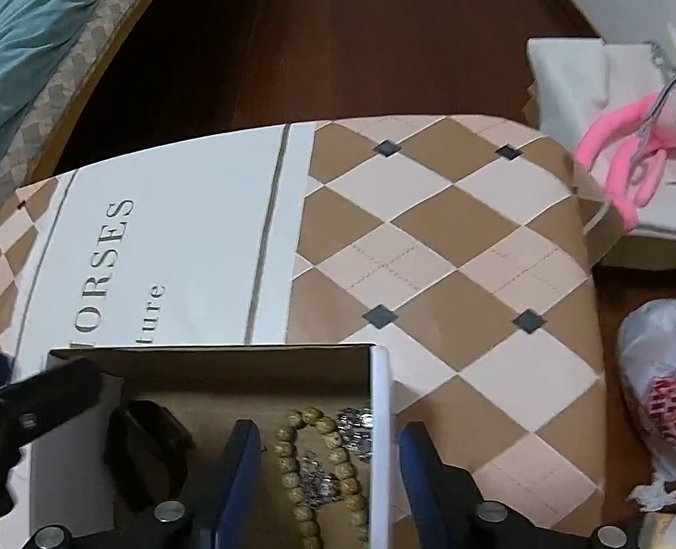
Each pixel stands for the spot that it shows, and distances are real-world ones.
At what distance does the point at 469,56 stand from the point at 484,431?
3.481 ft

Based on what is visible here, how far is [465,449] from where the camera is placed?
7.53 inches

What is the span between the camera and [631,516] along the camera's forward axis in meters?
0.464

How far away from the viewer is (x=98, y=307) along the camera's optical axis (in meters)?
0.273

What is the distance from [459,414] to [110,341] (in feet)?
0.767

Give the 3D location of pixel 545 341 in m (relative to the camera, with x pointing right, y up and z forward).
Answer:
(0.114, -0.034, 0.206)

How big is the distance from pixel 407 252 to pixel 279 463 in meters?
0.140

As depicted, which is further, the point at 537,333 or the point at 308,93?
the point at 308,93

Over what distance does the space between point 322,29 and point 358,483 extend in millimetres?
1268

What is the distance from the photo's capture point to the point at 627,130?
0.529 meters

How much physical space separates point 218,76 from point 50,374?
1.200m

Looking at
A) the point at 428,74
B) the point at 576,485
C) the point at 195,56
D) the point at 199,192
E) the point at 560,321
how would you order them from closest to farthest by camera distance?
the point at 576,485 → the point at 560,321 → the point at 199,192 → the point at 428,74 → the point at 195,56

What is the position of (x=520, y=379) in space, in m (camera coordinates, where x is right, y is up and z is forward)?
(0.097, -0.053, 0.200)

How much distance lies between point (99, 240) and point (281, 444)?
0.228 meters

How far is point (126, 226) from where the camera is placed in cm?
29.9

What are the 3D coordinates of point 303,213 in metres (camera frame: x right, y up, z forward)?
(-0.022, 0.040, 0.268)

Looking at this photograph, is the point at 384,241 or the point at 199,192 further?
the point at 199,192

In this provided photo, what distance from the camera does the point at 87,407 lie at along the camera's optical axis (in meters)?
0.122

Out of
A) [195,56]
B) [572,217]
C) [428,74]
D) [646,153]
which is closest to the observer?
[572,217]

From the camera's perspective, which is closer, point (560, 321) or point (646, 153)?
point (560, 321)

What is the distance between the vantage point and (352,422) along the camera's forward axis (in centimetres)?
20.4

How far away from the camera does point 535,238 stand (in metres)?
0.231

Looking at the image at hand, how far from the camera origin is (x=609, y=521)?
475 mm
